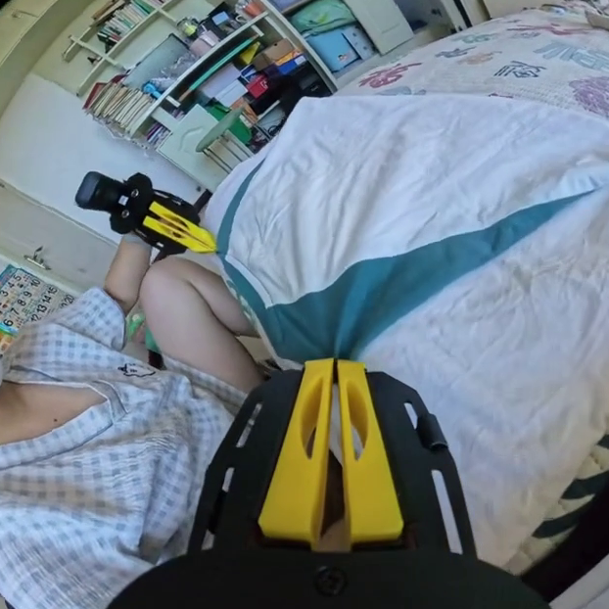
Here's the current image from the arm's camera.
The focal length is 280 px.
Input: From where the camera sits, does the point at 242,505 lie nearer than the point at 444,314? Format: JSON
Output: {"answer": true}
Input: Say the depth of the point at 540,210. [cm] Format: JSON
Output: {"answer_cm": 16.4}
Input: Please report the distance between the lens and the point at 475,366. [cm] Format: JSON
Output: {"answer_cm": 15.0}
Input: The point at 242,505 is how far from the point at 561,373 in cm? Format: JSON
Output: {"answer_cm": 17.8}
